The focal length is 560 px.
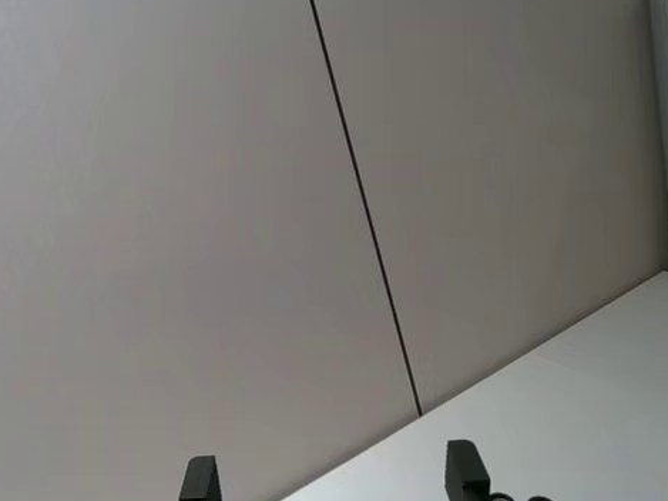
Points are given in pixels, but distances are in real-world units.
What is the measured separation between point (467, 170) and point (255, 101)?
23.9cm

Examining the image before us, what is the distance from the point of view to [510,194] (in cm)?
62.7

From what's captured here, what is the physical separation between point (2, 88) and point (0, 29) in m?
0.041

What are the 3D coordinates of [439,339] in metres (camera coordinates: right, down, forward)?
(0.113, 0.096, 0.607)

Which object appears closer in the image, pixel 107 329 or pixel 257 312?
pixel 107 329

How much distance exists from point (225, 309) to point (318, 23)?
0.264 metres

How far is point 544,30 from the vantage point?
24.25 inches

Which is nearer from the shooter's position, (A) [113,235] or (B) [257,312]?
(A) [113,235]

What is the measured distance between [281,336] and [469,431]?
207 mm

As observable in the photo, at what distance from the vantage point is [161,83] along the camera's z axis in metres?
0.442

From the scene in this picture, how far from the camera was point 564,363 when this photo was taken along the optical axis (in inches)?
24.27

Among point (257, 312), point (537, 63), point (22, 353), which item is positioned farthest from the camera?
point (537, 63)

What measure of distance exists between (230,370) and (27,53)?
296 mm

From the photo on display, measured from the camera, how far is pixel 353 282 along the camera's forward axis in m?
0.547

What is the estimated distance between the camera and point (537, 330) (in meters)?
0.675

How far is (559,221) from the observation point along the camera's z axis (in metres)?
0.665

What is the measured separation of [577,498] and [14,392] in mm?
442

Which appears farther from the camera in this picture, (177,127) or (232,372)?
(232,372)

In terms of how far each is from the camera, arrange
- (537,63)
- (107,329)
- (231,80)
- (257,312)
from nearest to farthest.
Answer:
(107,329) < (231,80) < (257,312) < (537,63)

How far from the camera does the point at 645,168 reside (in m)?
0.721

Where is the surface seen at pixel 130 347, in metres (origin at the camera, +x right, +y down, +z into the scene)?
(-0.167, 0.080, 0.449)

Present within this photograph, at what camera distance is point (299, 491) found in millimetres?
515

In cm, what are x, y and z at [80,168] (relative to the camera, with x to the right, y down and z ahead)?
(-19.3, -6.2, 41.9)
